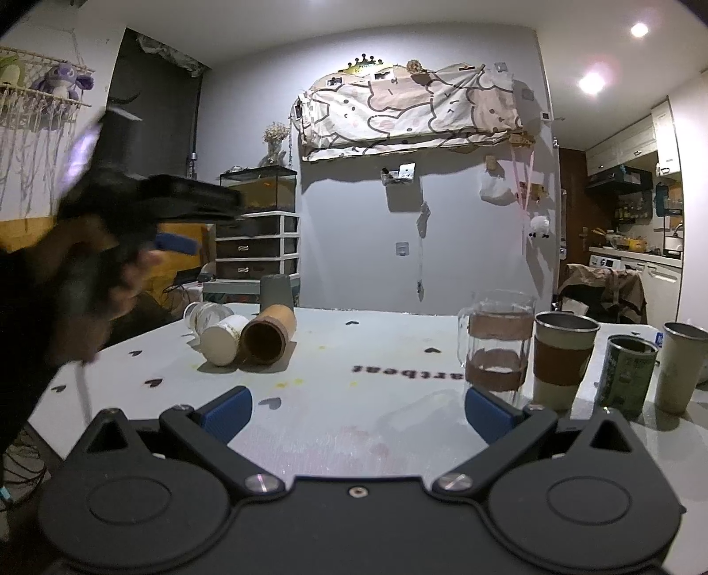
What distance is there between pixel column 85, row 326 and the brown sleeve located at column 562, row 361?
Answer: 40.9cm
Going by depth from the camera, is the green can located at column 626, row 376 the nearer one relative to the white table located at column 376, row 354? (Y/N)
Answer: Y
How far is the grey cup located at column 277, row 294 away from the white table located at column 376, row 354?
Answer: 22.6cm
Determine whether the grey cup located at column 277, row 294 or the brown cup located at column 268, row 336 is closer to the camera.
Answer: the brown cup
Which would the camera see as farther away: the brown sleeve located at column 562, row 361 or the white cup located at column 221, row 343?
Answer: the white cup
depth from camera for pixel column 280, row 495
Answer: 5.3cm
